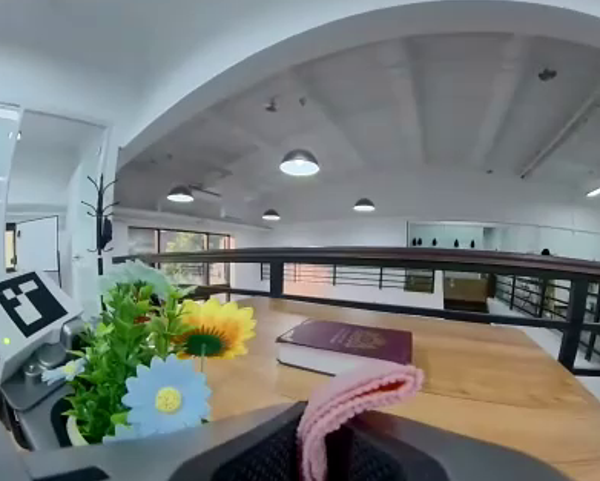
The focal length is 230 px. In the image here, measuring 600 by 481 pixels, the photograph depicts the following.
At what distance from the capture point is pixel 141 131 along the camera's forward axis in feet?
6.480

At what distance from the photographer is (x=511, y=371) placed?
28.3cm

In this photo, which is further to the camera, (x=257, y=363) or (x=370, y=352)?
(x=257, y=363)

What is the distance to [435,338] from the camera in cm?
48.1

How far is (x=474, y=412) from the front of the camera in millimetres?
198

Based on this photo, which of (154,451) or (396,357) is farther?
(396,357)

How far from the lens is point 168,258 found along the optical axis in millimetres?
1680

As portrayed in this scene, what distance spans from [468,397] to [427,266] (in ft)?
1.982

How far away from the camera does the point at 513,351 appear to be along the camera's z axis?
14.38 inches

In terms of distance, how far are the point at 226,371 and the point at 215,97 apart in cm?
192.6

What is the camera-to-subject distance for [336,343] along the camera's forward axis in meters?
0.356

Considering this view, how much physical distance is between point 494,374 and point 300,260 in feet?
2.825

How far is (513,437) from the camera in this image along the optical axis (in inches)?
5.45

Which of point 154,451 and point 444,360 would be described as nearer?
point 154,451

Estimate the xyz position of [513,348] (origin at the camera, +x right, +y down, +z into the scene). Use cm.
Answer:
(50.7, 22.9, 38.2)

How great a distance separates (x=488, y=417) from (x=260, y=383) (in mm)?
325

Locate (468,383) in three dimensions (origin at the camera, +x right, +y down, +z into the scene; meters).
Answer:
(0.272, 0.218, 0.270)
